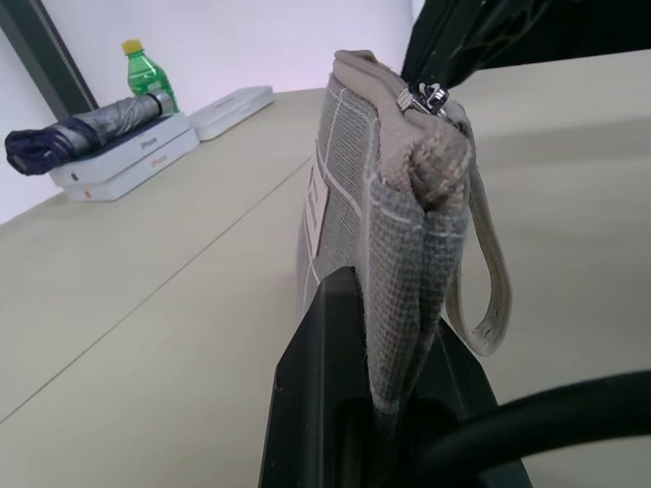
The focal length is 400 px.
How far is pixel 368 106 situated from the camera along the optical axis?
0.332 feet

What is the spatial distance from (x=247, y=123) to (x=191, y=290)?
440 mm

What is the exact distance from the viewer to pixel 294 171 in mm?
432

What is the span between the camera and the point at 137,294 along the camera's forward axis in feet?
1.005

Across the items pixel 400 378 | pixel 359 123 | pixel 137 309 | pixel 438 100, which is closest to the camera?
pixel 400 378

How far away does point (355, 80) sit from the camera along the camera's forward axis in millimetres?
109

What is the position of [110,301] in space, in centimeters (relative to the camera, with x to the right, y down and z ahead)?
(-16.4, 4.3, 30.8)

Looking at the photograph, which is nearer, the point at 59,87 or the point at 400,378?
the point at 400,378

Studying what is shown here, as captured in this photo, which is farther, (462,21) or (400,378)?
(462,21)

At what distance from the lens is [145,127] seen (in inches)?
22.40

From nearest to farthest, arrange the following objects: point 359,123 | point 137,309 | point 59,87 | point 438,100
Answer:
point 438,100, point 359,123, point 137,309, point 59,87

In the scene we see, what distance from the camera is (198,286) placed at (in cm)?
29.4

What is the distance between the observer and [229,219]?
1.234ft

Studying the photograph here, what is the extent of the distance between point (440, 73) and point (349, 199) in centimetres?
4.1

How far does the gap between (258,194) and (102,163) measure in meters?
0.222

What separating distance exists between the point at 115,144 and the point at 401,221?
0.551 m

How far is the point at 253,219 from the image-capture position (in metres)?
0.362

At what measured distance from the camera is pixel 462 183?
0.060 m

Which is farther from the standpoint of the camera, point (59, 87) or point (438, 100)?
point (59, 87)

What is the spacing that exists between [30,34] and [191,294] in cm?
76.7

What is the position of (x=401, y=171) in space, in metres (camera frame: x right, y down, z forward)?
(0.011, -0.011, 0.060)

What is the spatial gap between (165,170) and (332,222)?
0.488m

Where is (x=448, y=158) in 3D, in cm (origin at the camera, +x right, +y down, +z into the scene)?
(1.8, -1.3, 6.0)
